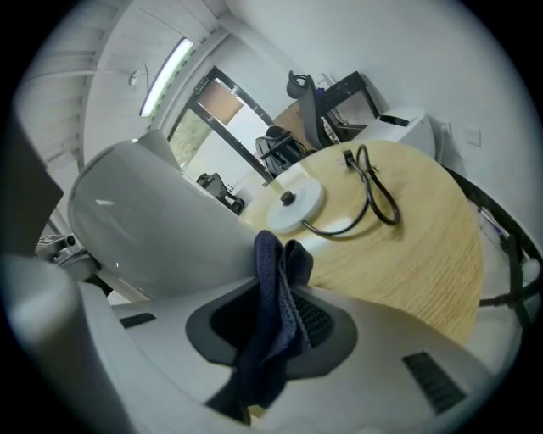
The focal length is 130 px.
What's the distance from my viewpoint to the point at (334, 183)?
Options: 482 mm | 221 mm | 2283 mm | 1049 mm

221 mm

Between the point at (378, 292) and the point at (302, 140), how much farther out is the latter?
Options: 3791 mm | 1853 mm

1853 mm

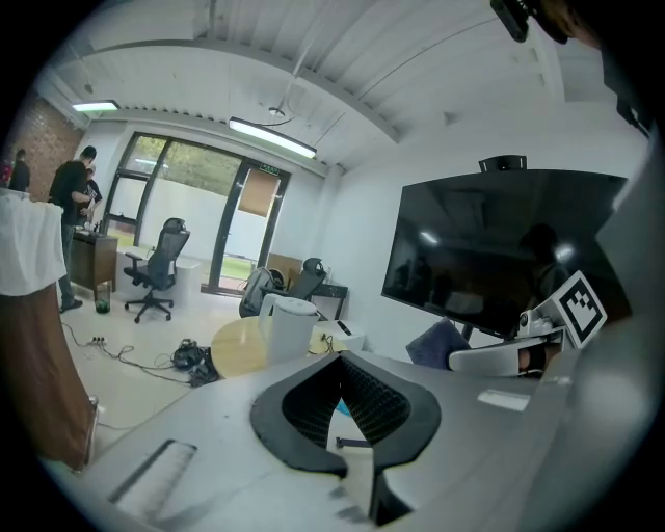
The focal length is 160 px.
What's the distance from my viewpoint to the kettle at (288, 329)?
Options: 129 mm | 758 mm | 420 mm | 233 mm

420 mm

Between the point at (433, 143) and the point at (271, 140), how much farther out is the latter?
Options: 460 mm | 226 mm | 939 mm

460 mm

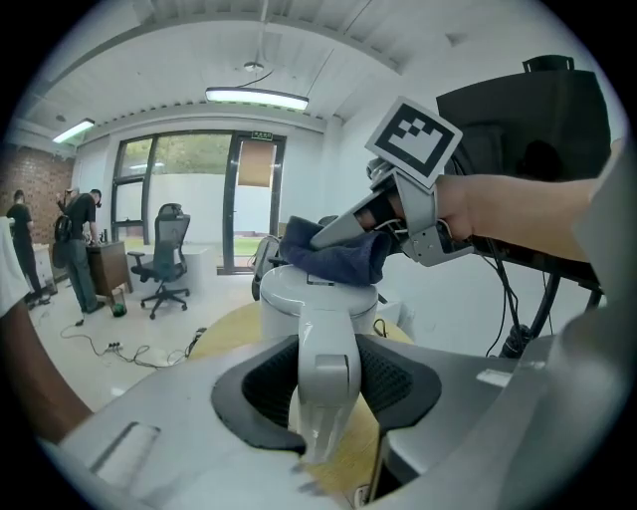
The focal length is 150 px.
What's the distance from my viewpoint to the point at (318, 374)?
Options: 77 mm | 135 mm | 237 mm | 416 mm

77 mm

